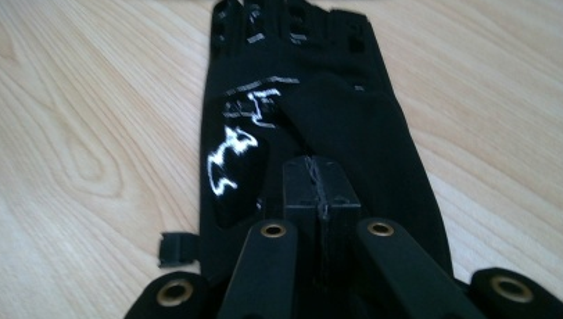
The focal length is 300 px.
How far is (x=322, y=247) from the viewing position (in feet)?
0.246

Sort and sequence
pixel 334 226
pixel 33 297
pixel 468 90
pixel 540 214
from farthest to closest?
1. pixel 468 90
2. pixel 540 214
3. pixel 33 297
4. pixel 334 226

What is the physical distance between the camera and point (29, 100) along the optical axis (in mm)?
158

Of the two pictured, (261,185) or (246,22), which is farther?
(246,22)

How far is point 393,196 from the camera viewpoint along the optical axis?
0.112 metres

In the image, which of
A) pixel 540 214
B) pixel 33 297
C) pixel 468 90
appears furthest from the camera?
pixel 468 90

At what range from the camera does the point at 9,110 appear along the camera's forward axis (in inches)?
6.09

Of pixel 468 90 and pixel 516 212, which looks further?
pixel 468 90

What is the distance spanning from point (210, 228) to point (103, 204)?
0.060m

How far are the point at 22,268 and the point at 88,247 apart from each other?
2.4 cm

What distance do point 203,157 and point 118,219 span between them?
4.5 cm

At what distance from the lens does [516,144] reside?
15.0 cm

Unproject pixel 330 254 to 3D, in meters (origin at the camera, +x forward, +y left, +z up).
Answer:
(0.075, -0.012, -0.024)

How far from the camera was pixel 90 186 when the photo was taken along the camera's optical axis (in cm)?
13.5

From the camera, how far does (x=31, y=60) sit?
0.173 metres

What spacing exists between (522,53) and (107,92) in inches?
9.64

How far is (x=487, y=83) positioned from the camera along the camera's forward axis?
0.170 meters

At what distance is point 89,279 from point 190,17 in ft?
0.521

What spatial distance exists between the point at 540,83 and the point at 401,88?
8.3 cm

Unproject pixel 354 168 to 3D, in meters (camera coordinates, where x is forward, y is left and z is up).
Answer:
(0.119, -0.029, -0.004)

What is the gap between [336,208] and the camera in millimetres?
73

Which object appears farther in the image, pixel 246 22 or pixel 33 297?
pixel 246 22

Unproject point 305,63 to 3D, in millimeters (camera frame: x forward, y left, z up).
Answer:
(164, -13, 53)
